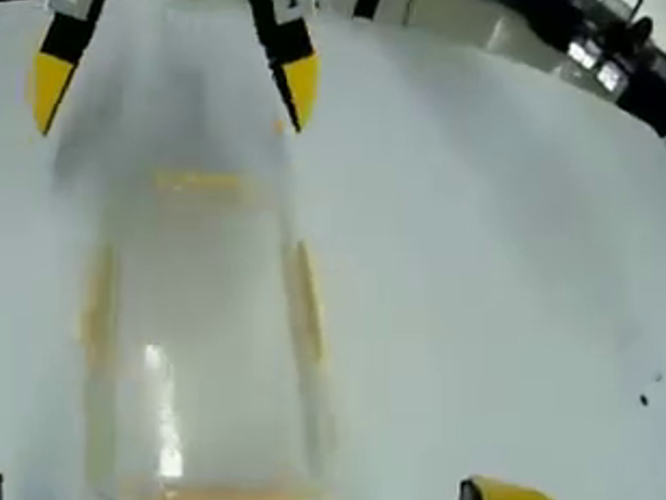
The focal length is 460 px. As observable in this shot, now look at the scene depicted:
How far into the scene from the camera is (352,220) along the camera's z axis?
0.957 feet

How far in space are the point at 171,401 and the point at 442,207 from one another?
0.770ft

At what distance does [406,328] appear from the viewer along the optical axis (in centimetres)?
25.4

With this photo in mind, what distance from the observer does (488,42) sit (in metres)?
3.20

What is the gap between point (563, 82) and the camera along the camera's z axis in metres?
0.70

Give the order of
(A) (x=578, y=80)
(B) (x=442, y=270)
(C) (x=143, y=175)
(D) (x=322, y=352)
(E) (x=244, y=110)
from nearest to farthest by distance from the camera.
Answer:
1. (D) (x=322, y=352)
2. (C) (x=143, y=175)
3. (B) (x=442, y=270)
4. (E) (x=244, y=110)
5. (A) (x=578, y=80)

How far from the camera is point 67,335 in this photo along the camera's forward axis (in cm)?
18.6

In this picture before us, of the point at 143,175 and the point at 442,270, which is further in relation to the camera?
the point at 442,270

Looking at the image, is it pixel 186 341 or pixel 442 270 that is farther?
pixel 442 270

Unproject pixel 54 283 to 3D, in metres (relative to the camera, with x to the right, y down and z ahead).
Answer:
(-0.139, 0.016, 0.199)

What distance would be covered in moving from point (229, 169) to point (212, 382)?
5.71 inches

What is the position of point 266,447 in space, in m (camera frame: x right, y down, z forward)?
(-0.027, 0.087, 0.187)

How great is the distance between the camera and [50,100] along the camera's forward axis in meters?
0.19

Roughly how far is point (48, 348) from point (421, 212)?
0.25 m

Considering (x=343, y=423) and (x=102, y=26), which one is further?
(x=102, y=26)

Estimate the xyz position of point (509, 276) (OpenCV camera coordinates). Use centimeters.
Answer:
(12.9, 1.7, 31.4)

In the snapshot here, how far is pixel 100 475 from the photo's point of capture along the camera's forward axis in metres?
0.15

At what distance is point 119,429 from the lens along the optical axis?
0.17 m

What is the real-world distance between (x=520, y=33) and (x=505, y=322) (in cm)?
448.4

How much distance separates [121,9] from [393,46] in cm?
30.6

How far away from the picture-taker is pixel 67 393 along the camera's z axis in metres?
0.17

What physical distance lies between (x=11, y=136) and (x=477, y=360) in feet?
1.10

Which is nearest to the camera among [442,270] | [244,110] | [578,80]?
[442,270]
